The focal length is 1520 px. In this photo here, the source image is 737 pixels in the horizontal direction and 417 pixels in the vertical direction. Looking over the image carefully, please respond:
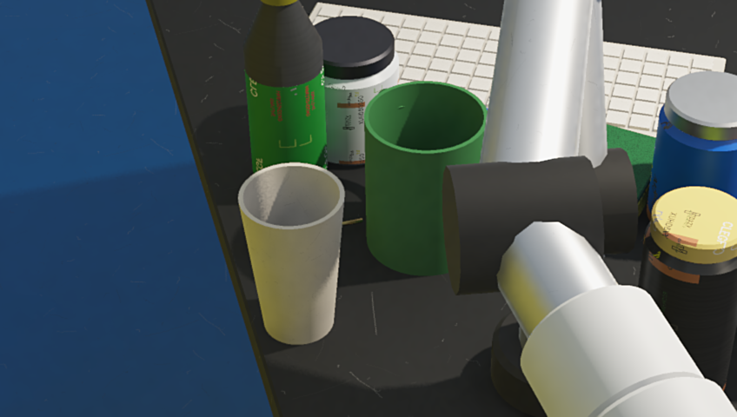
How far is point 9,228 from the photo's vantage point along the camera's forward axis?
212.6 centimetres

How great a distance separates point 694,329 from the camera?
92.6 cm

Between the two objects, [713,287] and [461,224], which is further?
[713,287]

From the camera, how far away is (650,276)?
36.34 inches

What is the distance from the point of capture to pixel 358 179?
117.0 cm

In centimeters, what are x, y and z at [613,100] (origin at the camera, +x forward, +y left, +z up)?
(121.8, -19.6, 8.7)

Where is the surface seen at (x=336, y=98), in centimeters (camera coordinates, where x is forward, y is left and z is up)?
(113.8, 2.4, 8.2)

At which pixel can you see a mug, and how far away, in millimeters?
(413, 173), 1026 millimeters

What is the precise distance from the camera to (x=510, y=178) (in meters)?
0.721

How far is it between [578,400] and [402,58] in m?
0.656

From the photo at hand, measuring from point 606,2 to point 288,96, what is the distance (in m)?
0.403

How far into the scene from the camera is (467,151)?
1.024m

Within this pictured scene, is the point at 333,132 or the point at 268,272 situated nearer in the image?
the point at 268,272

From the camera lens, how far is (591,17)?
0.874m

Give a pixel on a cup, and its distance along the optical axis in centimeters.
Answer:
(294,251), 96.7 centimeters

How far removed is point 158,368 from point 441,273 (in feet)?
2.939

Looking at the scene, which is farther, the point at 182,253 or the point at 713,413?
the point at 182,253

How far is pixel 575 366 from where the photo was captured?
0.655m

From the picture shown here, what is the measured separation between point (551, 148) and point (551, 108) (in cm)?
2.6
